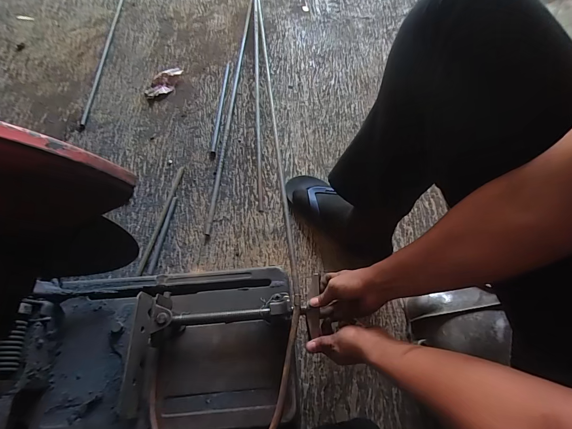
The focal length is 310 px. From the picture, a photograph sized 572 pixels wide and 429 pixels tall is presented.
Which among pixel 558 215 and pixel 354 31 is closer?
pixel 558 215

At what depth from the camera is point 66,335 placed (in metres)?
0.513

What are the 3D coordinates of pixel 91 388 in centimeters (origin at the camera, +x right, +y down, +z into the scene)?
(-30.6, 27.3, 48.0)

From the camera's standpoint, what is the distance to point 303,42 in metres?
0.992

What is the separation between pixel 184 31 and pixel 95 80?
1.056 ft

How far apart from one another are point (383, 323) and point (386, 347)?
0.732 feet

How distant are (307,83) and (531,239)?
0.775 meters

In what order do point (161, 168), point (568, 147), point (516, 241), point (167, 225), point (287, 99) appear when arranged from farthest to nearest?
point (287, 99)
point (161, 168)
point (167, 225)
point (516, 241)
point (568, 147)

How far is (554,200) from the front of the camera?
246 mm

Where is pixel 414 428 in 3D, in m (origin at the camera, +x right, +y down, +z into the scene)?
(0.217, 0.362, 0.516)

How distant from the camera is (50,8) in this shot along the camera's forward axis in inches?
42.32

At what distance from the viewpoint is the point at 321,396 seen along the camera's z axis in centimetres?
53.7

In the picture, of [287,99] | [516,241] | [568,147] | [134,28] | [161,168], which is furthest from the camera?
[134,28]

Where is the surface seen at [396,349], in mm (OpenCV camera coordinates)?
(138, 169, 382)

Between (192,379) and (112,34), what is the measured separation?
3.526ft

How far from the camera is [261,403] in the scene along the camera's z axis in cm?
47.5

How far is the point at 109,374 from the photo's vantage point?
48.8 centimetres

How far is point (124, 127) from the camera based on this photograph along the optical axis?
82.0 cm

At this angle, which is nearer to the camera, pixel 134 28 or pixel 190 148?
pixel 190 148

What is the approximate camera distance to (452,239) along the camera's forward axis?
1.081 feet

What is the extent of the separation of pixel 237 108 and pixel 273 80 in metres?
0.150

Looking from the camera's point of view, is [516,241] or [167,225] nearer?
[516,241]

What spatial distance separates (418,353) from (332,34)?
1017 mm
